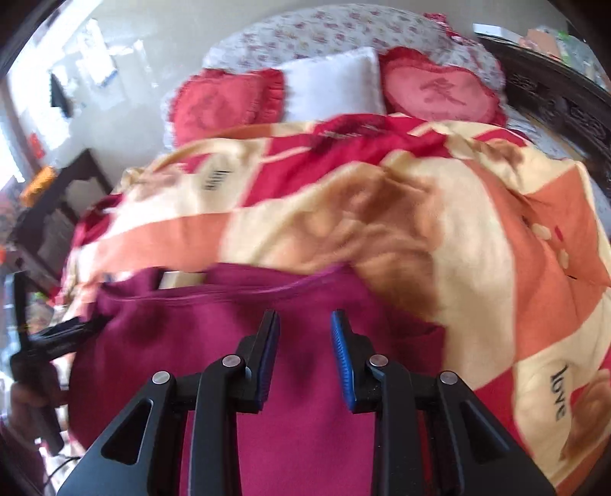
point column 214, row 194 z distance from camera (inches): 11.0
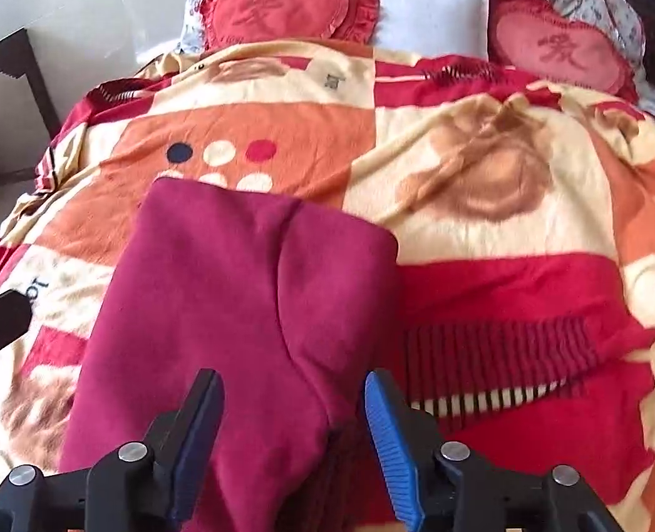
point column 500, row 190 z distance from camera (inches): 12.8
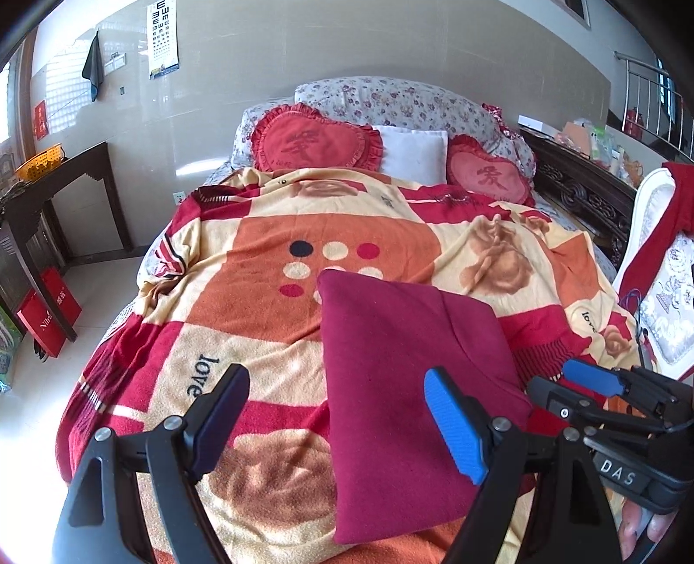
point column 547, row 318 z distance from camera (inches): 13.3
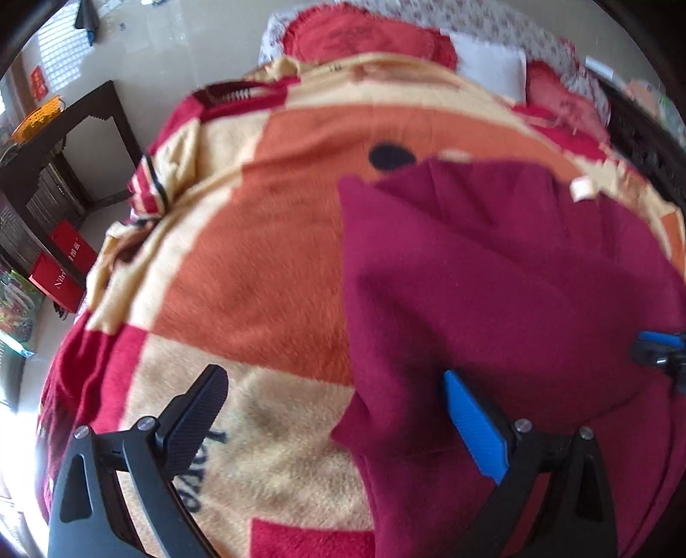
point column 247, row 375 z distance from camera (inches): 4.7
